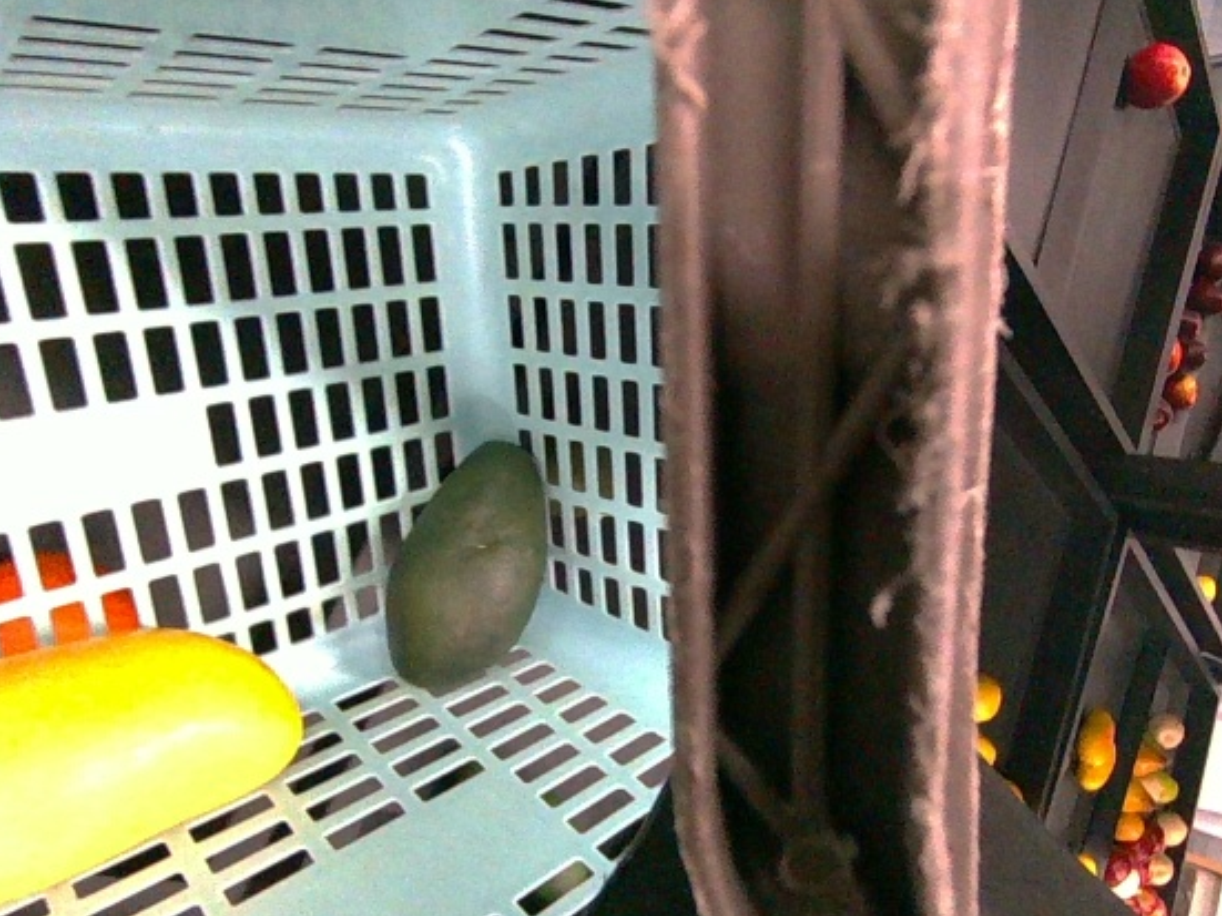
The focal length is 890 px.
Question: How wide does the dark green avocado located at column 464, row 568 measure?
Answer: 0.054m

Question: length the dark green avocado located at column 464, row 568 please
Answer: 0.096m

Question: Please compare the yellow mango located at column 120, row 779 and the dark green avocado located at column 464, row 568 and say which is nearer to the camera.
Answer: The yellow mango

